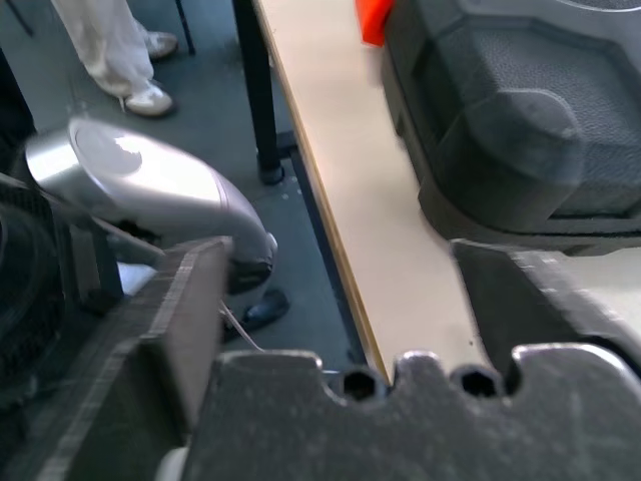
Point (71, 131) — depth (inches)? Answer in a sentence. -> From the lens, point (71, 131) is about 11.6 inches away.
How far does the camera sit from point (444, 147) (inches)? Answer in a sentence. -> Point (444, 147) lies at roughly 5.4 inches from the camera.
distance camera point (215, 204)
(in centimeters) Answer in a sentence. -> The distance from the camera to point (215, 204) is 39.0 centimeters.
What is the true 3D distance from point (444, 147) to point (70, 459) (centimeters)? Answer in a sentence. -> The distance from point (444, 147) to point (70, 459) is 13.1 centimeters.
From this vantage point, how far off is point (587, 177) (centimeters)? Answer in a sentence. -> Point (587, 177) is at a depth of 12.0 centimeters.
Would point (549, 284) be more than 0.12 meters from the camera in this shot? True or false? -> false
